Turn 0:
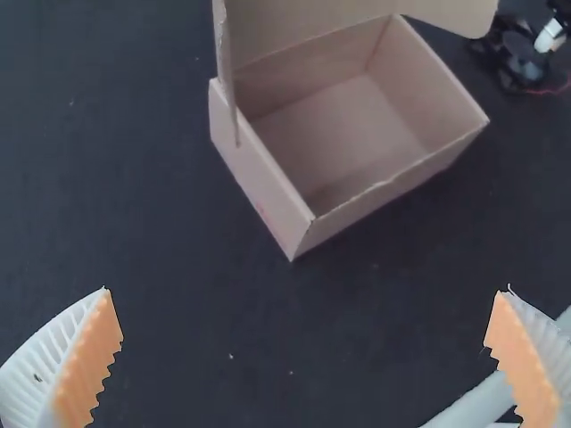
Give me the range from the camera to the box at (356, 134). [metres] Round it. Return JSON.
{"answer_m": 0.43}
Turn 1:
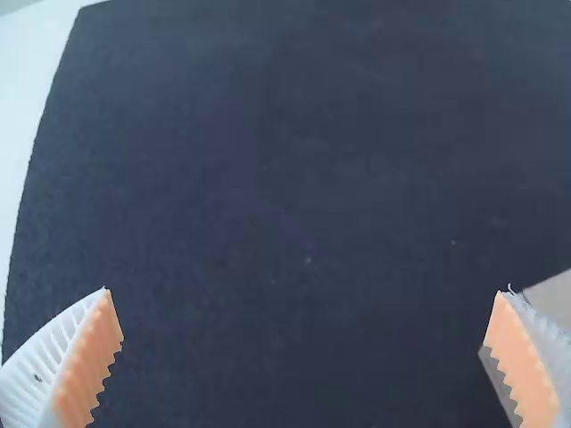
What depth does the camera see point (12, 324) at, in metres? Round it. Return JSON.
{"answer_m": 0.35}
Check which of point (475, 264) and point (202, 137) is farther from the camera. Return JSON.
{"answer": "point (202, 137)"}
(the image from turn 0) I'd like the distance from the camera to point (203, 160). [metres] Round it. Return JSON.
{"answer_m": 0.40}
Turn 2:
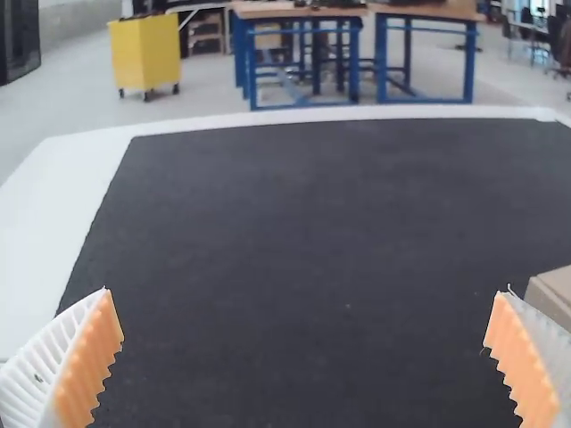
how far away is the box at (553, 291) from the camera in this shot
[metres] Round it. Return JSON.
{"answer_m": 0.30}
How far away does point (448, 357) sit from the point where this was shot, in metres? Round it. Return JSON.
{"answer_m": 0.38}
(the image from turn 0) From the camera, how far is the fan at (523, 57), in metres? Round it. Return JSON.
{"answer_m": 0.47}
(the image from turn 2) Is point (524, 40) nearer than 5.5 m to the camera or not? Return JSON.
{"answer": false}
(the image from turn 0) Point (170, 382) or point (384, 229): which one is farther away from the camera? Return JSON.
{"answer": "point (384, 229)"}
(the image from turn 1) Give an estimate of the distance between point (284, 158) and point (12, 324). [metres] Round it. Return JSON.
{"answer_m": 0.31}
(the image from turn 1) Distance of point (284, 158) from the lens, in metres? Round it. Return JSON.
{"answer_m": 0.48}
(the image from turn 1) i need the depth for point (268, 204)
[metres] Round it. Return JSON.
{"answer_m": 0.44}
